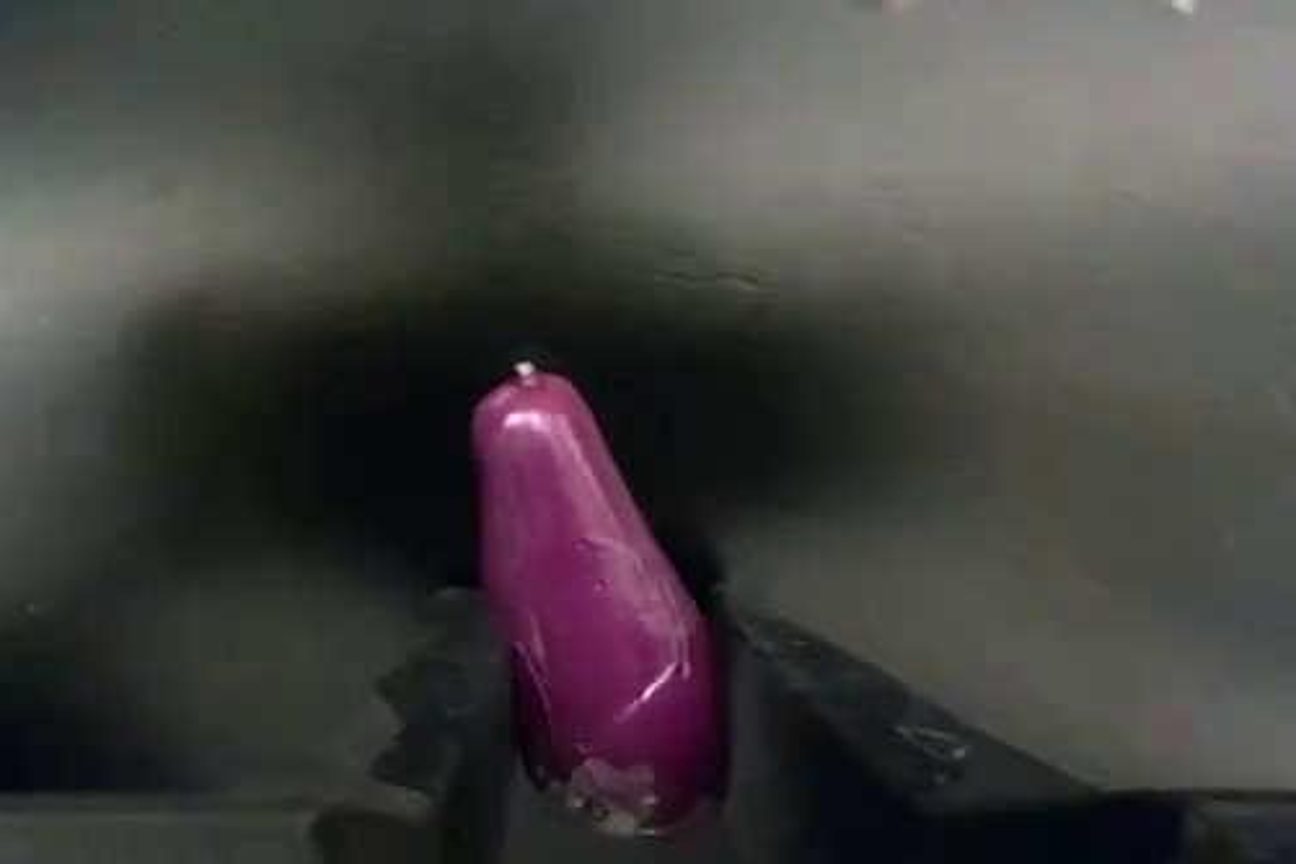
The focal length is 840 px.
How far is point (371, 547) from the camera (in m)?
0.107
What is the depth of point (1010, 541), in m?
0.114
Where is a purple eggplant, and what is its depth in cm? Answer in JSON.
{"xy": [619, 720], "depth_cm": 9.0}
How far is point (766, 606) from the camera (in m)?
0.115
